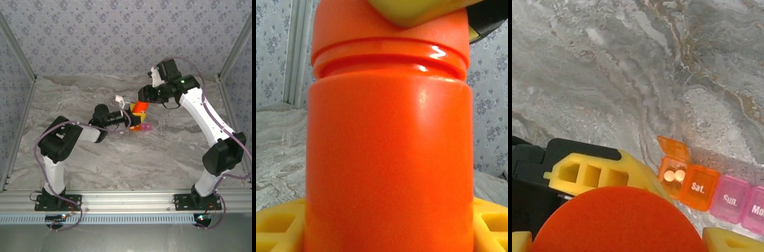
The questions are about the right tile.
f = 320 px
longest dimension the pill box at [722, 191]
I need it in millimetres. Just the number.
39
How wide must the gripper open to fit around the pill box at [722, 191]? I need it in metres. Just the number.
0.027
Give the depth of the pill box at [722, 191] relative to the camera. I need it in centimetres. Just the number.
29.0
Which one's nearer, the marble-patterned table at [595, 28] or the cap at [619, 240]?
cap
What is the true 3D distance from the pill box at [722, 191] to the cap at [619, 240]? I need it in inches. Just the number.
9.1
